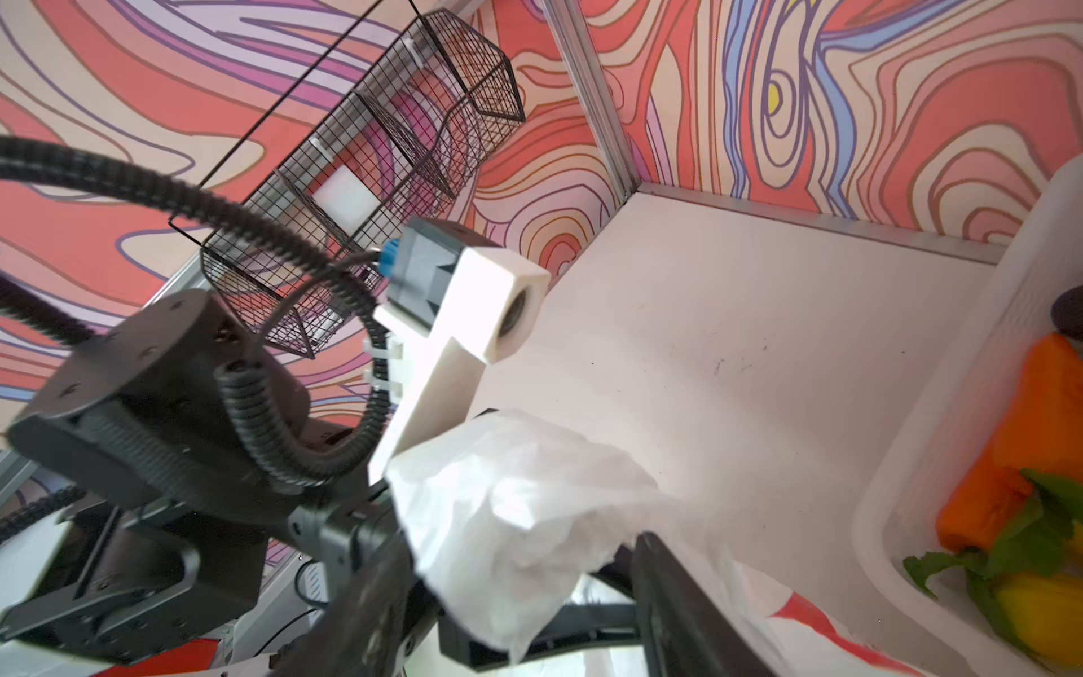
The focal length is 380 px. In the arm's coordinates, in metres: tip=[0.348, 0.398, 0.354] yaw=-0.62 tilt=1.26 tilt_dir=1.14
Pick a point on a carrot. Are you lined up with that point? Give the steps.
Carrot: at (968, 530)
Spot straight below the gripper: (591, 591)
Offset right in the picture: about 0.176 m
Offset up in the picture: about 0.052 m
Picture right, in the arm's axes = (cos(yaw), sin(yaw)) = (cos(-0.62), sin(-0.62)) = (0.814, -0.581)
Picture up, in the arm's axes = (-sin(yaw), cos(yaw)) = (0.581, 0.814)
Move = offset right * picture right + offset up * picture up = 0.176 * (0.814, -0.581) + 0.052 * (0.581, 0.814) = (0.173, -0.060) m
Target = tip + move = (0.348, 0.398) + (0.173, -0.060) = (0.521, 0.338) m
Distance to move = sqrt(0.173^2 + (-0.060)^2) = 0.183 m
Lined up (within 0.02 m)? 0.183 >= 0.02, so no
